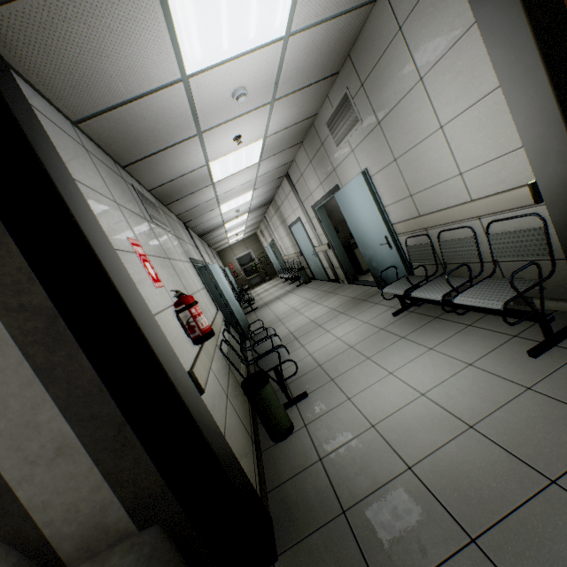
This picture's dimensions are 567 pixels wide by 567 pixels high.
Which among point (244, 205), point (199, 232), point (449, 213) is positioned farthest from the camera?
point (199, 232)

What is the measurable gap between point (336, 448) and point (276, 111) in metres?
4.02

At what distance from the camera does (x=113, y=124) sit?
100 inches

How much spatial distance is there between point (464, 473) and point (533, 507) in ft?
1.07

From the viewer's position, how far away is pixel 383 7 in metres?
2.69

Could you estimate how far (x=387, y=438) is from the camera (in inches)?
83.9

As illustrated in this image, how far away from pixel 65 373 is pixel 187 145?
3018mm

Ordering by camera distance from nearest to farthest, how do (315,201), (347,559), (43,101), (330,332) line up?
(347,559), (43,101), (330,332), (315,201)

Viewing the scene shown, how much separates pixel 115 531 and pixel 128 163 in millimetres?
3355

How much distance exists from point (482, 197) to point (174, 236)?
4.14 m

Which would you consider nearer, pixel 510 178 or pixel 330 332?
pixel 510 178

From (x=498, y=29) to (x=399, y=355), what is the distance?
2797 mm

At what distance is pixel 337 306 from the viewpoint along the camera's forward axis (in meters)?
5.89

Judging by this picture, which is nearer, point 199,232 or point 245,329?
point 245,329

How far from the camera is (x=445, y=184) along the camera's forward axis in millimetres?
3037

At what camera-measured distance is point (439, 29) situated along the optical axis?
233cm

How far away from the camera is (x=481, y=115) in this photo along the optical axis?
2359mm

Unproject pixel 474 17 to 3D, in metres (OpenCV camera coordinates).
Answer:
(1.38, -1.92, 2.04)

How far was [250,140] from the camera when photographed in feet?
14.2

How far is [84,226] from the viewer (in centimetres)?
148

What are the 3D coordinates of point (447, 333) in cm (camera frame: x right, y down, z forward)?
(177, 54, 305)

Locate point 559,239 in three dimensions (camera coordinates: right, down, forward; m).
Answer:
(2.19, -0.35, 2.25)
